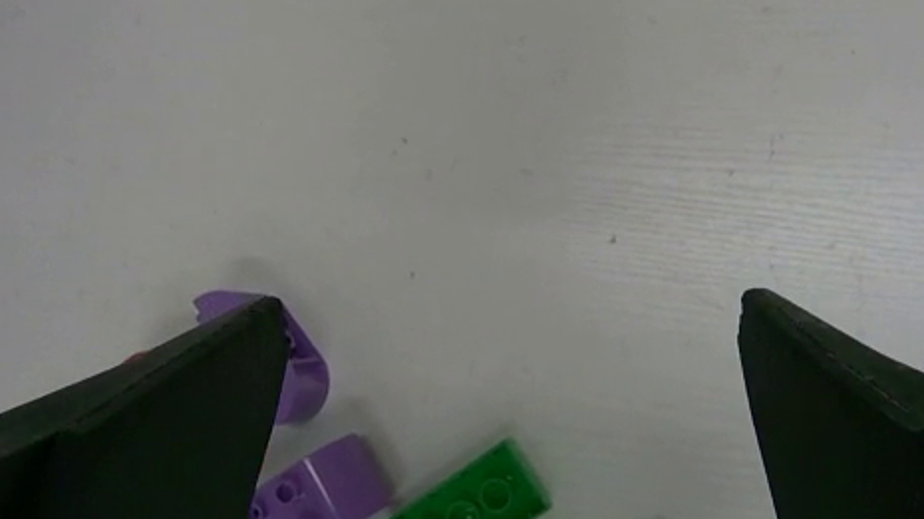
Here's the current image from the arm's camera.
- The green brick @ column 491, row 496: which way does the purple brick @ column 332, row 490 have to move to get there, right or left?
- Right.
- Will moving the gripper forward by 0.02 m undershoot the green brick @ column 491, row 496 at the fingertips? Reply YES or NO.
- YES.
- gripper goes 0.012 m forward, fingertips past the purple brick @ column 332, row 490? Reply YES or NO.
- NO.
